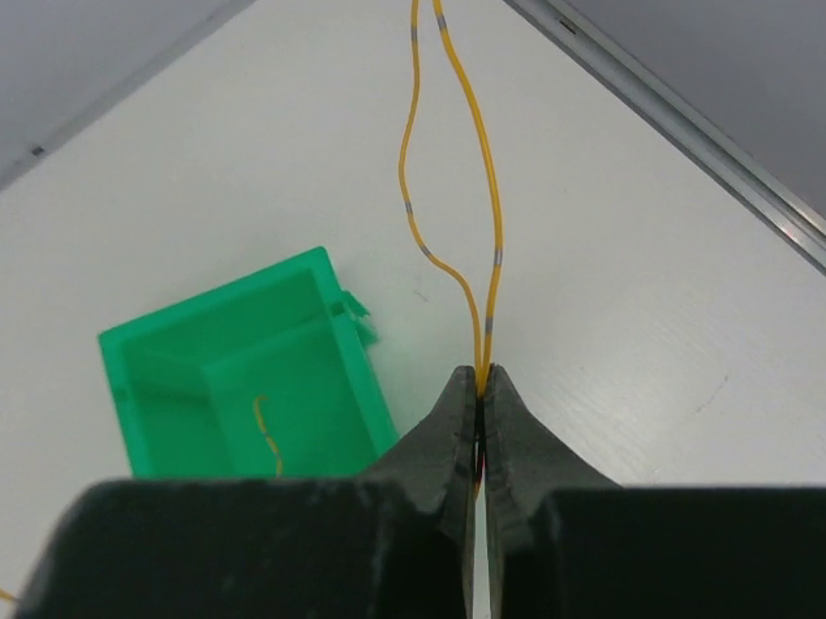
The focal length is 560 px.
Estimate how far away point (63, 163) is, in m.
0.392
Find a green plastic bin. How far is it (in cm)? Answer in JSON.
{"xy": [267, 338], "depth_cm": 34.7}
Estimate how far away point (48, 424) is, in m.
0.347
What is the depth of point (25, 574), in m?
0.326
